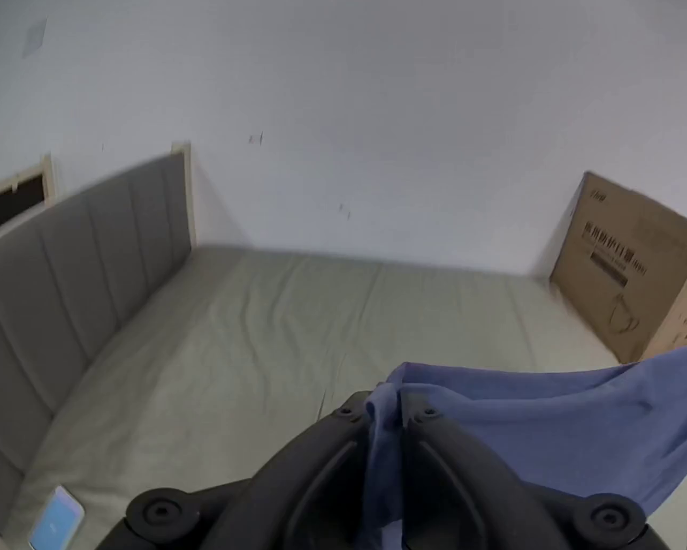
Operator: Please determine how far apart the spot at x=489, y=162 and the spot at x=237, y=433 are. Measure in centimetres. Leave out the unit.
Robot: 108.0
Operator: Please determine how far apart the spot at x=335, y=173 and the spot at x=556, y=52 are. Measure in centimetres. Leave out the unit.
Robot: 92.5
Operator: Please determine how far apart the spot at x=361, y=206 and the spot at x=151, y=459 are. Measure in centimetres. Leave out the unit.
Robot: 95.1
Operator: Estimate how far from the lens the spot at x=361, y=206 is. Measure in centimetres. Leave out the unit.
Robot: 105.8
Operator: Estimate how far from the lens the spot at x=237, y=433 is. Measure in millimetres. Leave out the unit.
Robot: 493
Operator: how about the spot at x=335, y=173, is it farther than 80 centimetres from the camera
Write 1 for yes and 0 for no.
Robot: 1
